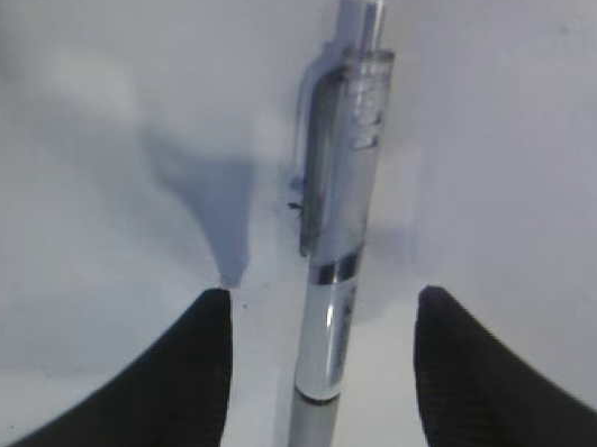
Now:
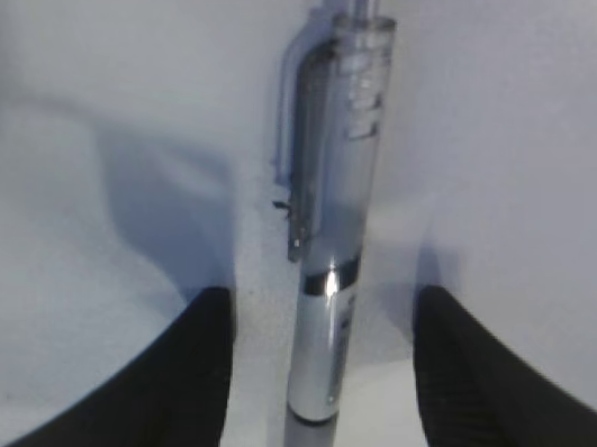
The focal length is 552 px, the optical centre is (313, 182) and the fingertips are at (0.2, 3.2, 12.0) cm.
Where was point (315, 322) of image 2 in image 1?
[321, 310]
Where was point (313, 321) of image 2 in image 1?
[318, 309]
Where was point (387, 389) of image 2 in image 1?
[388, 384]
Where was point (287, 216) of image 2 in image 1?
[299, 215]
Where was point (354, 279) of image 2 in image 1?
[356, 271]
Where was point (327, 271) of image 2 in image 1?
[332, 264]
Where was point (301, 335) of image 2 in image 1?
[308, 321]
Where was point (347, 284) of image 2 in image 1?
[349, 275]
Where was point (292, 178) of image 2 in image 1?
[306, 182]
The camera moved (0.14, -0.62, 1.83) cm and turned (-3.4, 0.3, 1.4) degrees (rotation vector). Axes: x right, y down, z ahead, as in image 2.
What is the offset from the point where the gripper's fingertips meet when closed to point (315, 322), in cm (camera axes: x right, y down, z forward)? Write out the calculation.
Same point in image 1: (321, 310)
Lens distortion: small
Without the rotation = (321, 310) rotated by (3.4, -0.3, -1.4) degrees = (321, 276)
Disparity in y = 276 − 322 = -46 px
Pixels from centre = 276 − 182 = 94 px
Depth = (focal length × move down − pixels from centre × move ahead) / disparity = (552 × (-0.62) − 94 × 1.83) / (-46) = (-342.24 − 172.02) / (-46) = -514.26 / (-46) = 11.2 cm
Right of the camera = (x − centre x) × depth / focal length = (315 − 313) × 11.2 / 552 = 0.0 cm
Down from the camera = (y − centre y) × depth / focal length = (322 − 182) × 11.2 / 552 = 2.8 cm
From the fingertips = (right, down, depth) − fingertips = (0.0, 2.8, 11.2) − (0.2, 3.2, 12.0) = (-0.2, -0.4, -0.8) cm
If I closed now, would that point be between the fingertips? yes
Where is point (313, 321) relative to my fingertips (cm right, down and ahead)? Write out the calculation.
Same point in image 1: (318, 309)
Lens distortion: small
Without the rotation = (318, 309) rotated by (3.4, -0.3, -1.4) degrees = (318, 275)
Disparity in y = 275 − 321 = -46 px
Pixels from centre = 275 − 182 = 93 px
Depth = (focal length × move down − pixels from centre × move ahead) / disparity = (552 × (-0.62) − 93 × 1.83) / (-46) = (-342.24 − 170.19) / (-46) = -512.43 / (-46) = 11.1 cm
Right of the camera = (x − centre x) × depth / focal length = (313 − 313) × 11.1 / 552 = 0.0 cm
Down from the camera = (y − centre y) × depth / focal length = (321 − 182) × 11.1 / 552 = 2.8 cm
From the fingertips = (right, down, depth) − fingertips = (0.0, 2.8, 11.1) − (0.2, 3.2, 12.0) = (-0.2, -0.4, -0.9) cm
If I closed now, would that point be between the fingertips? yes
